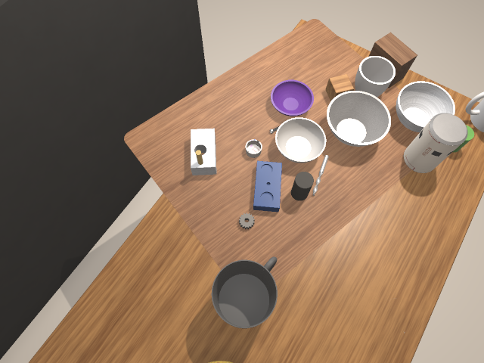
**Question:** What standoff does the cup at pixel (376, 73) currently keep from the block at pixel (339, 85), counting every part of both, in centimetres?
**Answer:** 1.3

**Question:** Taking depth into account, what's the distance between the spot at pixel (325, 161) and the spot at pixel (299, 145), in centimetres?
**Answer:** 6.2

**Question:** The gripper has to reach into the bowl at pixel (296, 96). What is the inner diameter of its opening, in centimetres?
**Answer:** 8.3

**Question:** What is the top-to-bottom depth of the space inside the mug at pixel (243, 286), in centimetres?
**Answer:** 9.2

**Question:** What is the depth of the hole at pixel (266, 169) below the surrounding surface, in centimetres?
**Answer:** 0.4

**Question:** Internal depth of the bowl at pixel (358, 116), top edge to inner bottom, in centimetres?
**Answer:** 5.3

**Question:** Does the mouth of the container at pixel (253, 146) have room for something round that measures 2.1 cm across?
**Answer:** yes

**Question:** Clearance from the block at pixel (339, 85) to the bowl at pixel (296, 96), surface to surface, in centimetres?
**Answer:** 4.1

